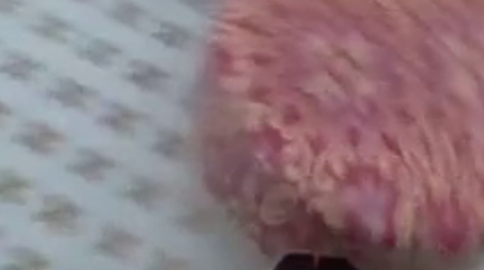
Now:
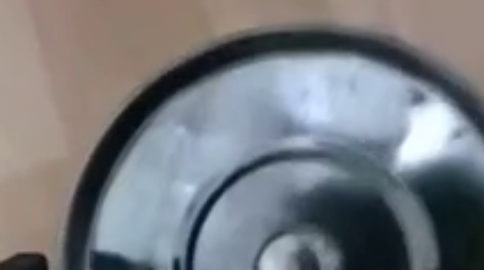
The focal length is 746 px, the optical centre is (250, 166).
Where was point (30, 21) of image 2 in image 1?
out of view
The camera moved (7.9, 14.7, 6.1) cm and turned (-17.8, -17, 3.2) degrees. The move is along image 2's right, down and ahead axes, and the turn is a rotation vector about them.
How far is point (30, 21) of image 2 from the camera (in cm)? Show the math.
Same point in image 1: out of view, so can't triangulate
Estimated depth ≈ 21.2 cm
